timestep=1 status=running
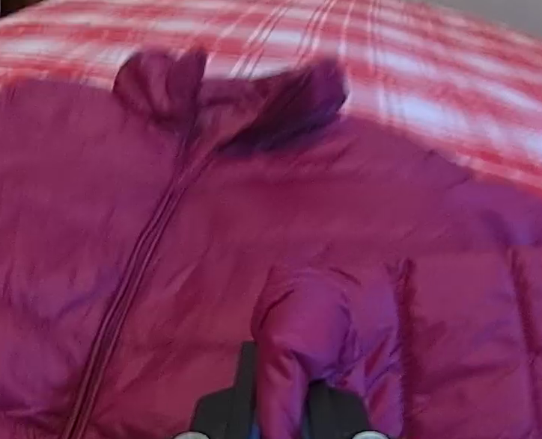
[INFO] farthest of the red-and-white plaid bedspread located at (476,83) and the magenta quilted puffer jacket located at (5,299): The red-and-white plaid bedspread.
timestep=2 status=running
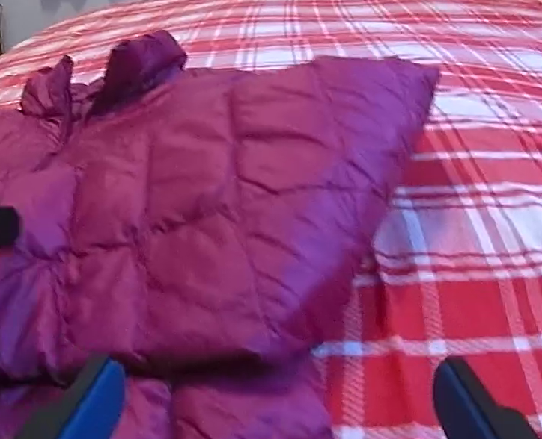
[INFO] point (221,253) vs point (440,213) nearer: Point (221,253).
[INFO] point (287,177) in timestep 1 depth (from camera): 27.7 centimeters.
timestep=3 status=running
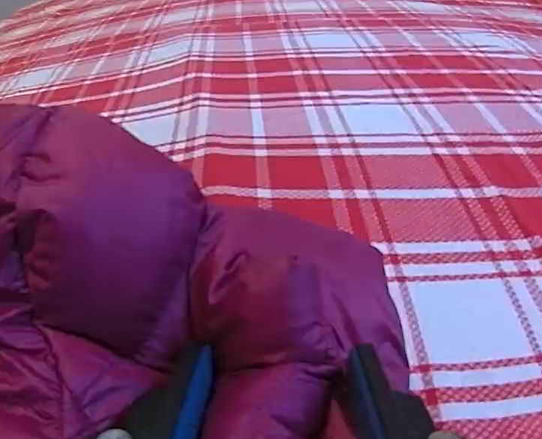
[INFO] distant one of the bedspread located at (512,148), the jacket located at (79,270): The bedspread.
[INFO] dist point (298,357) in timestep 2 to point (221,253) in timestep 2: 4.8 centimeters.
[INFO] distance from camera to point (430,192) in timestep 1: 24.6 centimeters.
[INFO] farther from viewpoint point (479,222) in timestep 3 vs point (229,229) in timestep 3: Point (479,222) in timestep 3.
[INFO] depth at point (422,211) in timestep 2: 25.6 centimeters.
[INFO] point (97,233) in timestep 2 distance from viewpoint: 19.1 centimeters.
